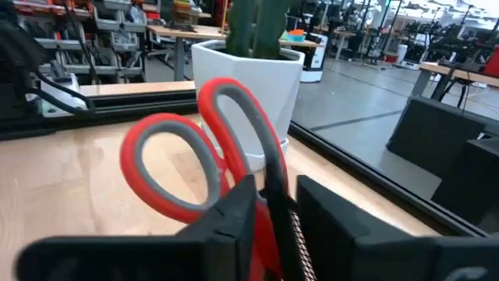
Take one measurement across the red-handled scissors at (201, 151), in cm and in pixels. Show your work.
Physical size ~ 6.8 cm
Edges: (124, 176), (272, 128)
Size in pixels = sqrt((272 - 124)**2 + (176 - 128)**2) = 156 px
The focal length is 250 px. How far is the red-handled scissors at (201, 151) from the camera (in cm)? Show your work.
Distance = focal length * physical size / size in pixels = 250 * 6.8 / 156 = 10.9 cm
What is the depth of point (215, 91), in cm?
11.6
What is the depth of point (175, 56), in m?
2.282
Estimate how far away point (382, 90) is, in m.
4.207
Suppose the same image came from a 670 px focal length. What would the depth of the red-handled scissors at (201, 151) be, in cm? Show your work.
Distance = focal length * physical size / size in pixels = 670 * 6.8 / 156 = 29.2 cm
